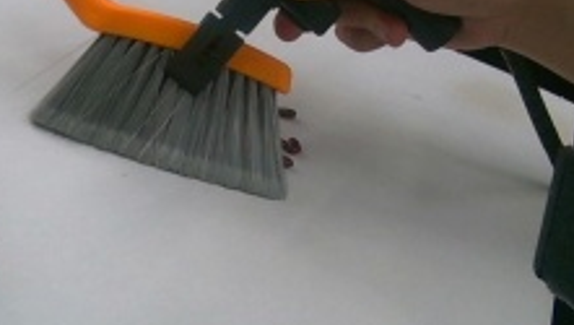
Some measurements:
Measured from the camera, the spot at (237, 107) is 12.1 inches away.
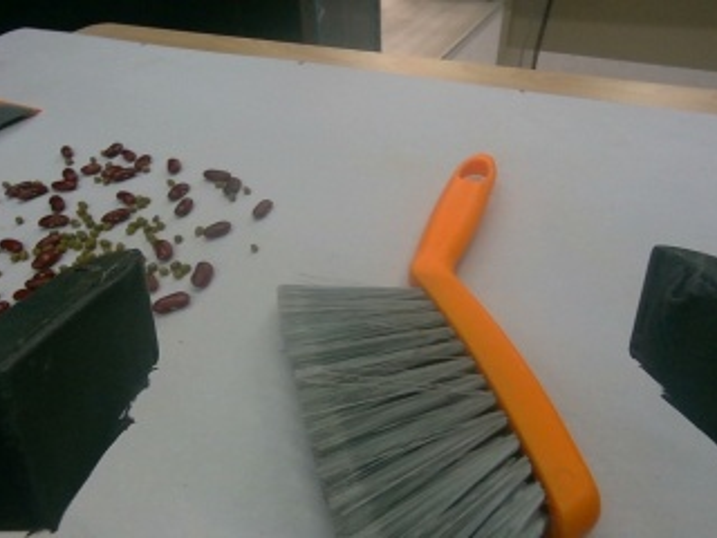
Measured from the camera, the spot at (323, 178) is 11.8 inches away.
